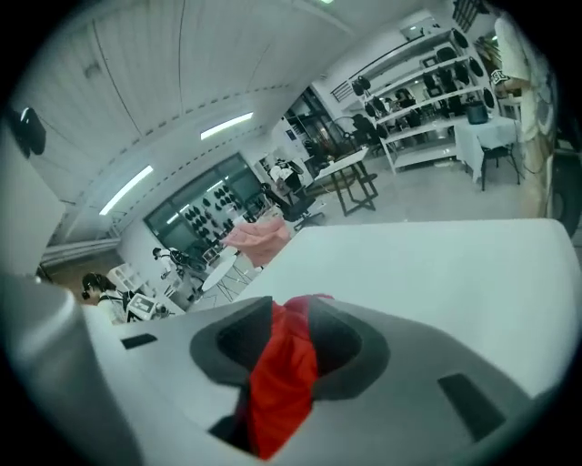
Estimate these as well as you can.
[request] How far off is point (329, 292) from whoever took this picture? Round it. Don't use digits.
[reply] twenty-eight centimetres
[request] Depth to point (323, 173), please. Round it. Don't use digits.
[reply] one hundred seventy-five centimetres
[request] does point (246, 135) exceed 900 centimetres in distance from the camera
[reply] no
